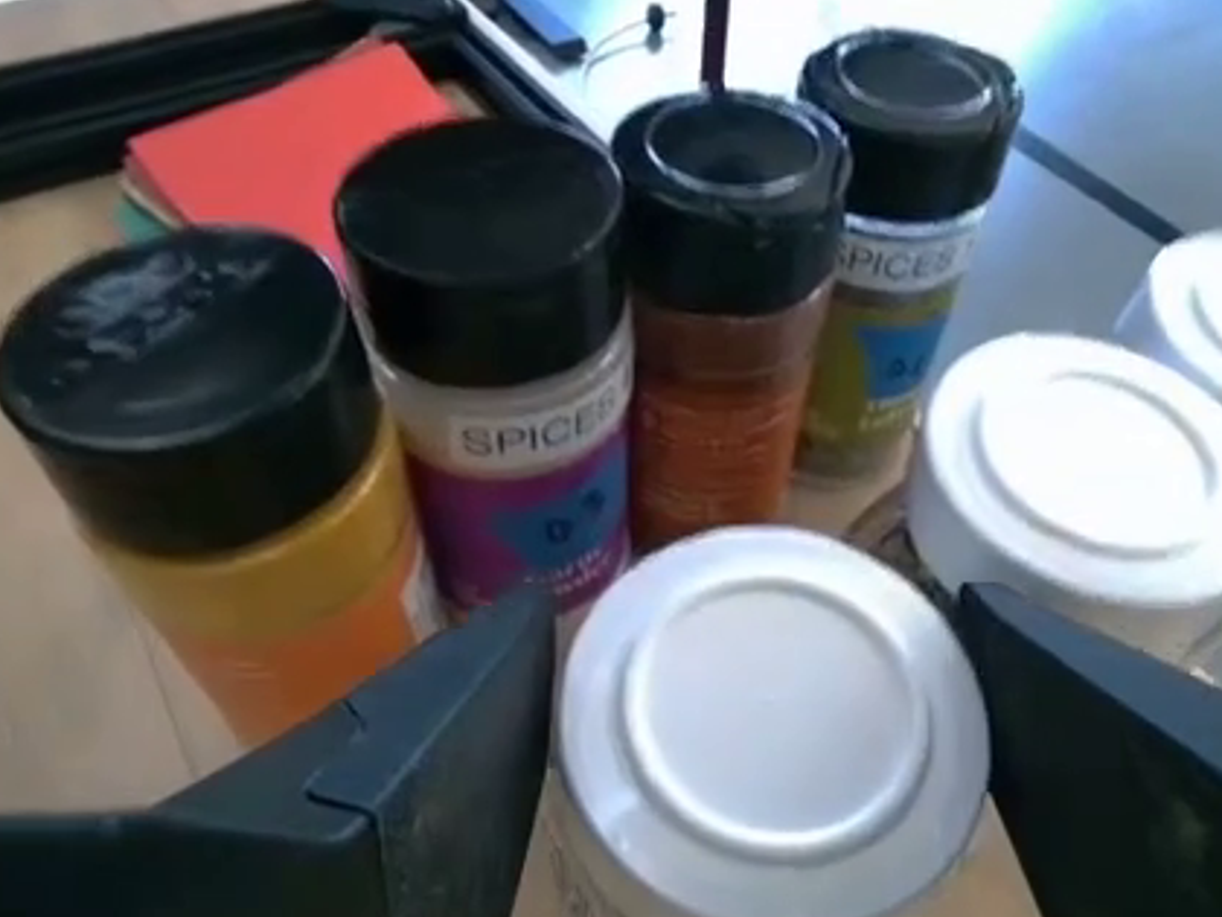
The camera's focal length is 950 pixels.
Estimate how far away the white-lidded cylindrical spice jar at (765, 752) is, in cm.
8.9
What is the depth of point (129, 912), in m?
0.04
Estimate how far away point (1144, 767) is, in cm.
7.0
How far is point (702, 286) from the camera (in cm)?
16.4
